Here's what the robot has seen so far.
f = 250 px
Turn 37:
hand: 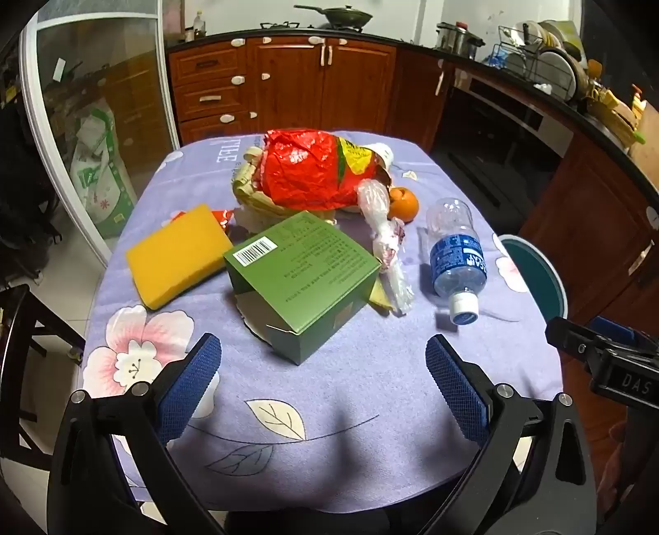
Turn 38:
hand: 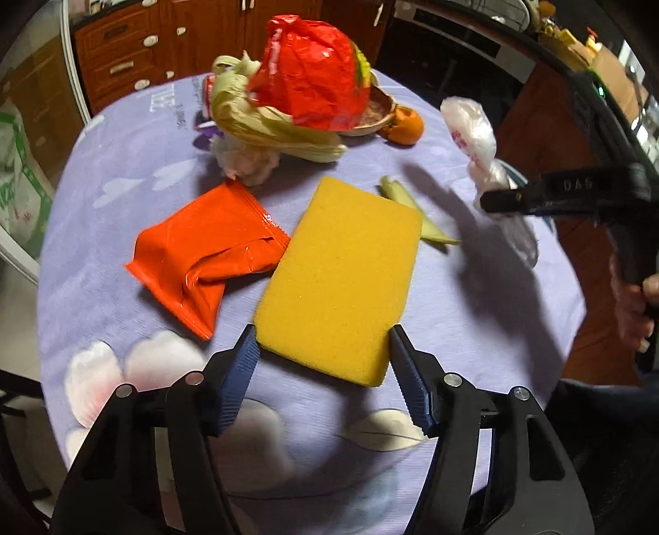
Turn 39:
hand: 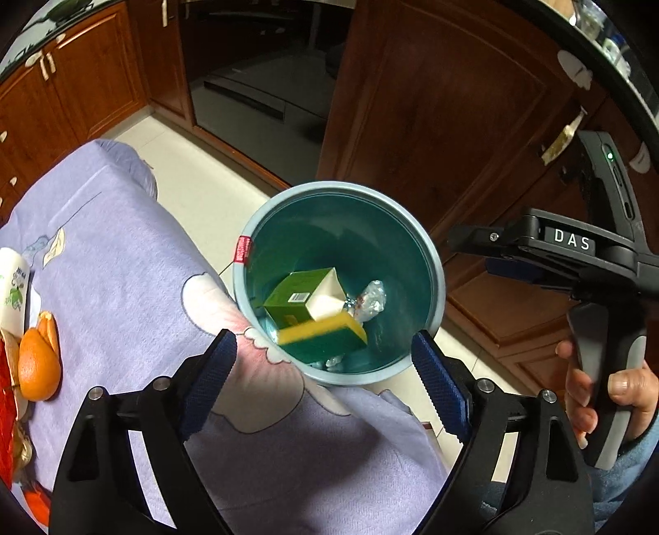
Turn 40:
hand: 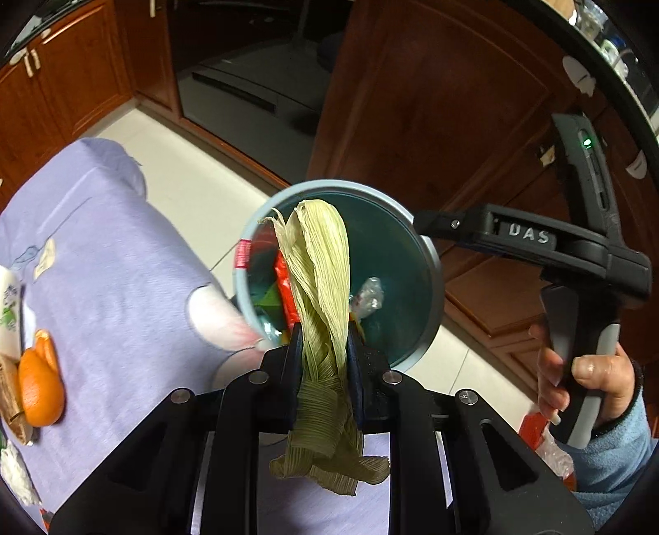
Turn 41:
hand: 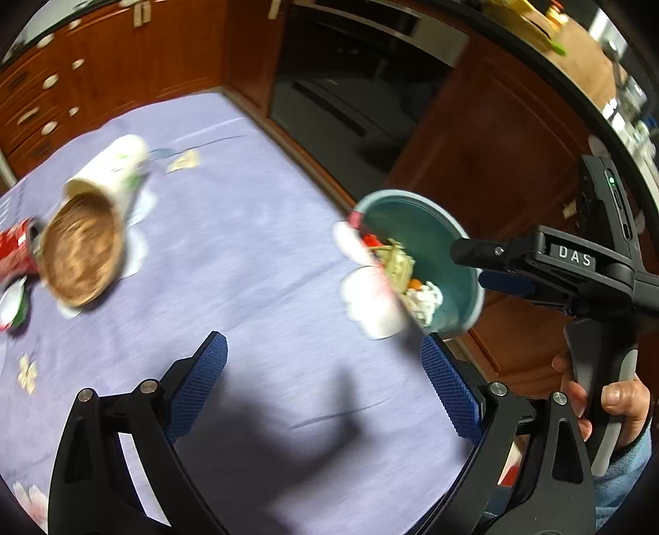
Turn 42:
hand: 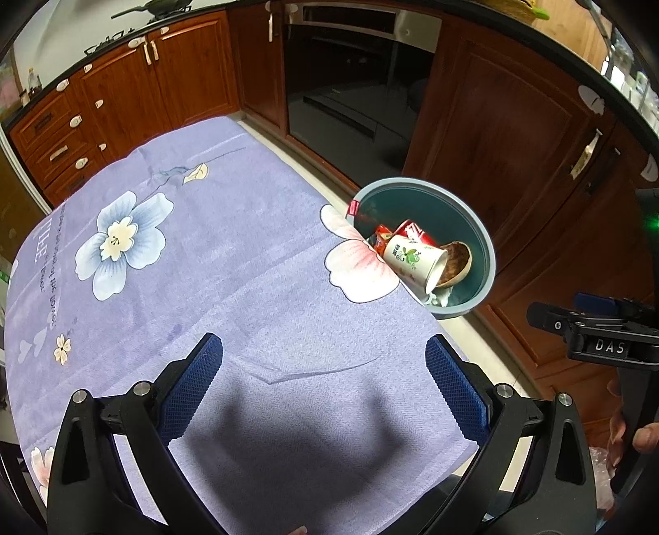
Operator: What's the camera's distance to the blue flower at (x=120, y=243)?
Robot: Around 24.0 cm.
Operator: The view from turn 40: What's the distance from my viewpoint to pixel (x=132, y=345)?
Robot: Its depth is about 13.9 cm.
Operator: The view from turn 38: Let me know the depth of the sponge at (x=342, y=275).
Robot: It's 13.4 cm away.
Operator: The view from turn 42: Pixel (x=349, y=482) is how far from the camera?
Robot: I'd say 13.8 cm.
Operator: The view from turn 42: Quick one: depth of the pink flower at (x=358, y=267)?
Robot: That's 23.3 cm.
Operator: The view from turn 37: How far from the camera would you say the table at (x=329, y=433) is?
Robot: About 17.6 cm from the camera.
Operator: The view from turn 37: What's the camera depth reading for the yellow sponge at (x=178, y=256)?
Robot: 23.4 cm.
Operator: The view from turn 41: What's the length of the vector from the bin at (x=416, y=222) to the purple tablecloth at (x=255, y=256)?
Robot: About 31.3 cm.
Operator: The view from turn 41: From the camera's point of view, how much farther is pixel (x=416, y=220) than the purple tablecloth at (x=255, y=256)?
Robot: Depth difference is 20.6 cm.
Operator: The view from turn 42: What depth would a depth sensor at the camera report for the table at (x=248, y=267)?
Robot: Depth: 22.9 cm.
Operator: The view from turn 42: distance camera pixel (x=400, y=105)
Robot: It's 49.8 cm away.
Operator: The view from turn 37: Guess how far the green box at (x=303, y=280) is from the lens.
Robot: Close to 19.4 cm.
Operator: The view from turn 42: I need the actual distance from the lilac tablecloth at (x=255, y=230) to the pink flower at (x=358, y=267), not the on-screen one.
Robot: ~11.0 cm
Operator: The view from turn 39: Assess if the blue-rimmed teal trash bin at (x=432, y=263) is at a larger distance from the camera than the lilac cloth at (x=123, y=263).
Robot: Yes.
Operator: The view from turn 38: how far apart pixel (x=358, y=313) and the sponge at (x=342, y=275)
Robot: Straight line: 2.2 cm.
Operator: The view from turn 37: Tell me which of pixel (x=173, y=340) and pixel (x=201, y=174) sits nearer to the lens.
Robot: Pixel (x=173, y=340) is the nearer one.
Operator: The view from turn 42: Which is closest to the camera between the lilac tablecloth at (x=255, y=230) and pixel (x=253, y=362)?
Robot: It looks like pixel (x=253, y=362) is nearer.
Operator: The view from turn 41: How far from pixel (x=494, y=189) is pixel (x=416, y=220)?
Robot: My estimate is 20.6 cm.
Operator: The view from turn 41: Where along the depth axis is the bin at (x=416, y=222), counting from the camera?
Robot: I'd say 41.7 cm.
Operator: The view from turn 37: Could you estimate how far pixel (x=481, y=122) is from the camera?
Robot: About 66.9 cm from the camera.
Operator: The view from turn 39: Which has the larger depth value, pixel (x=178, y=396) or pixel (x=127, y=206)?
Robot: Pixel (x=127, y=206) is further.
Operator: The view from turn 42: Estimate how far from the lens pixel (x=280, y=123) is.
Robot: It's 97.8 cm away.
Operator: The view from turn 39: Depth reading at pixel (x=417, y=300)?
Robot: 31.1 cm or so.
